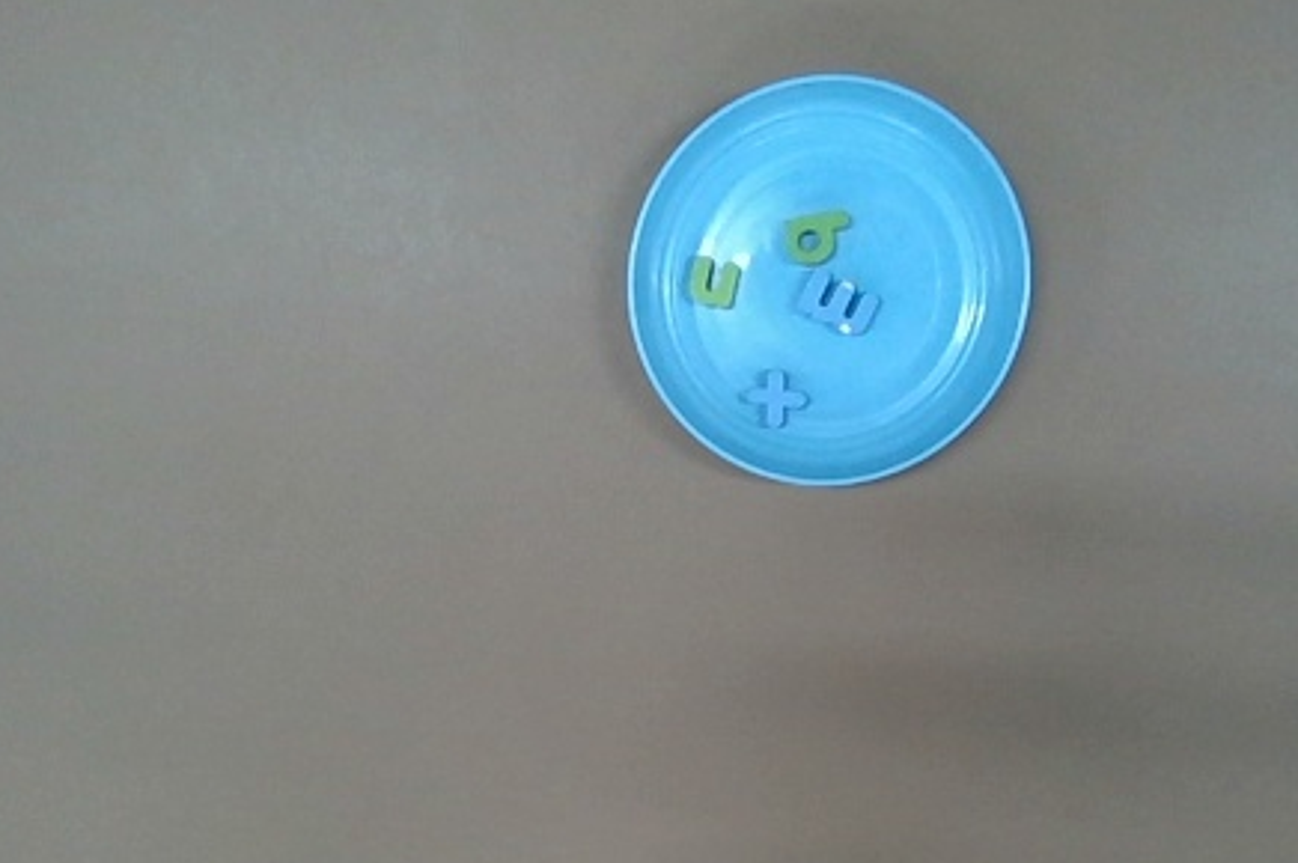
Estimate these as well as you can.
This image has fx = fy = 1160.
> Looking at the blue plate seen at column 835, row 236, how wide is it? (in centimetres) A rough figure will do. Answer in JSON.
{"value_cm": 20}
